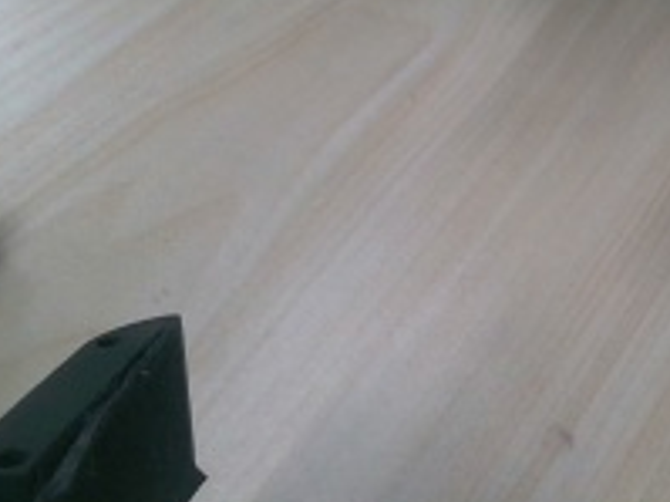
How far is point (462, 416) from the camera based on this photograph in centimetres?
14.4

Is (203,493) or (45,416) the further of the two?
(203,493)

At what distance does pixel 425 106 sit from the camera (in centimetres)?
18.7

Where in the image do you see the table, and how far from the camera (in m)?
(489, 160), 0.179 m

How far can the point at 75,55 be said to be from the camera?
0.635ft

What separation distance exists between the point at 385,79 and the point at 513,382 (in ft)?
0.28

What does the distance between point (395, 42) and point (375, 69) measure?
11 millimetres

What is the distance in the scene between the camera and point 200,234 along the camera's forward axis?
0.17 metres

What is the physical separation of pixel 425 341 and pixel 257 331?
0.116ft

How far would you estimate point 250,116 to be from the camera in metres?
0.18

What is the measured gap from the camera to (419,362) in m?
0.15

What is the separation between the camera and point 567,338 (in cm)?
15.4

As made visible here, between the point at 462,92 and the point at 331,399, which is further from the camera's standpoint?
the point at 462,92

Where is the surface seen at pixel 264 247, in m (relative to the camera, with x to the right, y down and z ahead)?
(-0.015, 0.000, 0.164)

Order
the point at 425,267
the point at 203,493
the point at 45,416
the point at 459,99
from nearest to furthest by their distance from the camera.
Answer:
the point at 45,416
the point at 203,493
the point at 425,267
the point at 459,99

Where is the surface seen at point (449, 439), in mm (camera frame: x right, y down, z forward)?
(23, 37, 141)

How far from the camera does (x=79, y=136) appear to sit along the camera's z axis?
0.18 m

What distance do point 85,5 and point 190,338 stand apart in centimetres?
10.3
